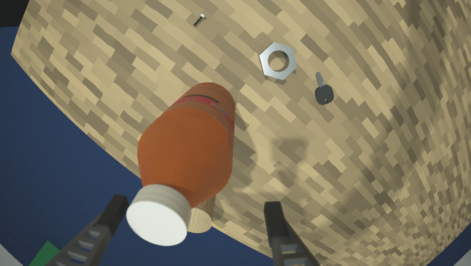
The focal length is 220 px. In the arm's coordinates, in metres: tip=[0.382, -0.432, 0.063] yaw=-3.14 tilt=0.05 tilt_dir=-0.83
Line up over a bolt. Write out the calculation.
Bolt: at (199, 19)
Where the gripper would land: (198, 185)
Error right in the picture ≈ -0.026 m
Error up in the picture ≈ 0.106 m
Picture right, in the arm's axes = (cos(yaw), sin(yaw)) = (cos(-3.14), sin(-3.14)) = (-1.000, -0.002)
Picture up, in the arm's axes = (-sin(yaw), cos(yaw)) = (0.002, -1.000)
Move = error right · picture right + error up · picture up = -0.026 · (-1.000, -0.002) + 0.106 · (0.002, -1.000) = (0.026, -0.106) m
Target = tip + move = (0.382, -0.432) + (0.026, -0.106) = (0.408, -0.538) m
Length of the move = √(0.026² + (-0.106)²) = 0.109 m
Lined up before the move (within 0.02 m)? 0.109 ≥ 0.02, so no
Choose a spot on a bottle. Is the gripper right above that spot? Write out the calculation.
Bottle: at (183, 162)
Where the gripper would land: (198, 185)
Error right in the picture ≈ -0.008 m
Error up in the picture ≈ 0.012 m
Picture right, in the arm's axes = (cos(yaw), sin(yaw)) = (cos(-3.14), sin(-3.14)) = (-1.000, -0.002)
Picture up, in the arm's axes = (-sin(yaw), cos(yaw)) = (0.002, -1.000)
Move = error right · picture right + error up · picture up = -0.008 · (-1.000, -0.002) + 0.012 · (0.002, -1.000) = (0.008, -0.012) m
Target = tip + move = (0.382, -0.432) + (0.008, -0.012) = (0.390, -0.444) m
Length of the move = √(0.008² + (-0.012)²) = 0.014 m
Lined up (within 0.02 m)? 0.014 < 0.02, so yes
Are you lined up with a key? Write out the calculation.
Key: at (323, 91)
Where the gripper would land: (198, 185)
Error right in the picture ≈ 0.128 m
Error up in the picture ≈ 0.025 m
Picture right, in the arm's axes = (cos(yaw), sin(yaw)) = (cos(-3.14), sin(-3.14)) = (-1.000, -0.002)
Picture up, in the arm's axes = (-sin(yaw), cos(yaw)) = (0.002, -1.000)
Move = error right · picture right + error up · picture up = 0.128 · (-1.000, -0.002) + 0.025 · (0.002, -1.000) = (-0.128, -0.025) m
Target = tip + move = (0.382, -0.432) + (-0.128, -0.025) = (0.254, -0.457) m
Length of the move = √((-0.128)² + (-0.025)²) = 0.130 m
Lined up (within 0.02 m)? 0.130 ≥ 0.02, so no
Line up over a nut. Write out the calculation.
Nut: at (287, 66)
Where the gripper would land: (198, 185)
Error right in the picture ≈ 0.075 m
Error up in the picture ≈ 0.054 m
Picture right, in the arm's axes = (cos(yaw), sin(yaw)) = (cos(-3.14), sin(-3.14)) = (-1.000, -0.002)
Picture up, in the arm's axes = (-sin(yaw), cos(yaw)) = (0.002, -1.000)
Move = error right · picture right + error up · picture up = 0.075 · (-1.000, -0.002) + 0.054 · (0.002, -1.000) = (-0.075, -0.054) m
Target = tip + move = (0.382, -0.432) + (-0.075, -0.054) = (0.307, -0.486) m
Length of the move = √((-0.075)² + (-0.054)²) = 0.092 m
Lined up before the move (within 0.02 m)? 0.092 ≥ 0.02, so no
